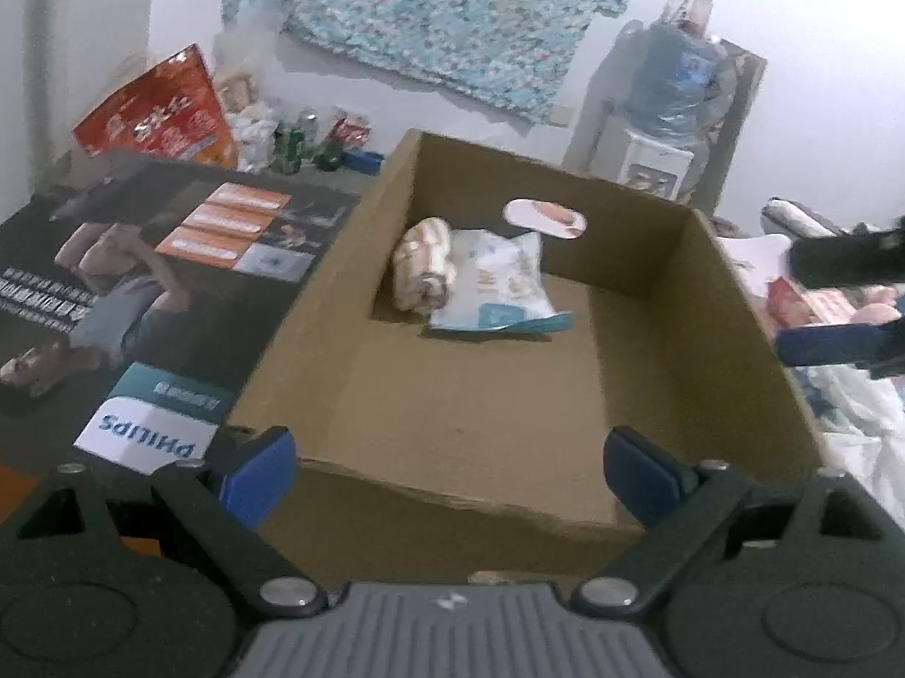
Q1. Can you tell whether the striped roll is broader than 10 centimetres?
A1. no

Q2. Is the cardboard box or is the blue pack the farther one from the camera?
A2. the blue pack

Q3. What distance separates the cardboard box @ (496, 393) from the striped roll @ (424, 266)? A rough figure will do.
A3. 11 centimetres

